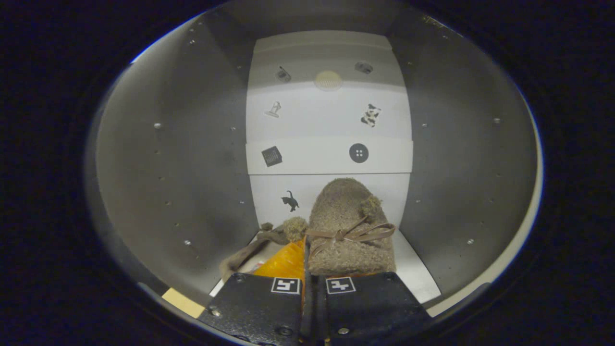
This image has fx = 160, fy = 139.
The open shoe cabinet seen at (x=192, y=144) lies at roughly 6.7 inches from the camera.
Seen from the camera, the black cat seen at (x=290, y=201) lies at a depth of 12.8 inches.
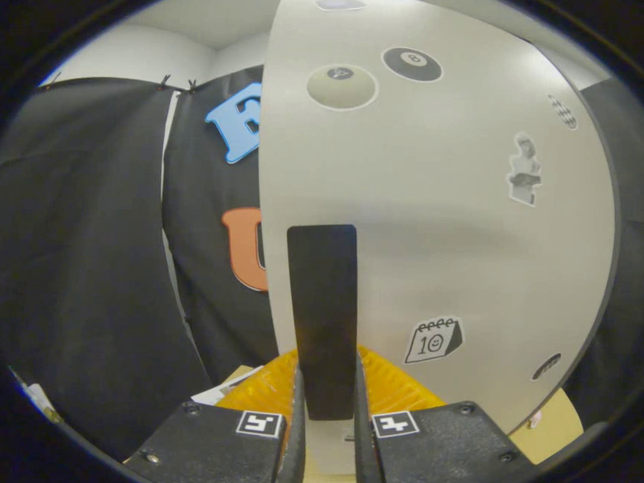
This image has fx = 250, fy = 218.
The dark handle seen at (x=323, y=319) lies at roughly 4.4 inches from the camera.
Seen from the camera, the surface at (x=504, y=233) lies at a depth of 5.2 inches.
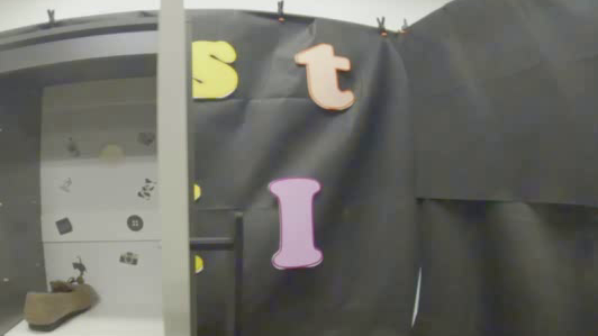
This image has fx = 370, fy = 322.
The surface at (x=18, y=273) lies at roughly 7.5 inches from the camera.
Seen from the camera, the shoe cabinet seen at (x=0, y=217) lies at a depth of 7.1 inches.
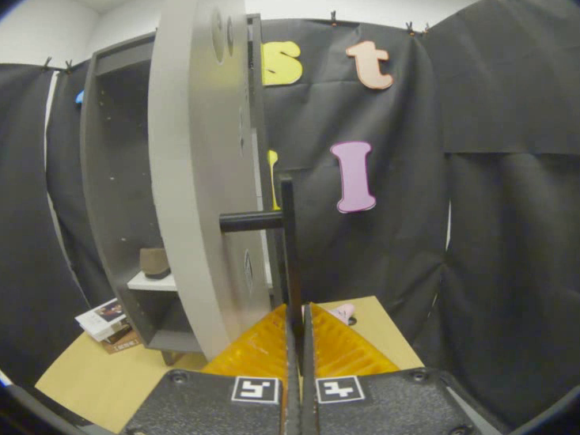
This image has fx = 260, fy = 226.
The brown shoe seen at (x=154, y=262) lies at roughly 7.6 inches from the camera.
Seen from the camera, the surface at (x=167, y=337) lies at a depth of 8.2 inches.
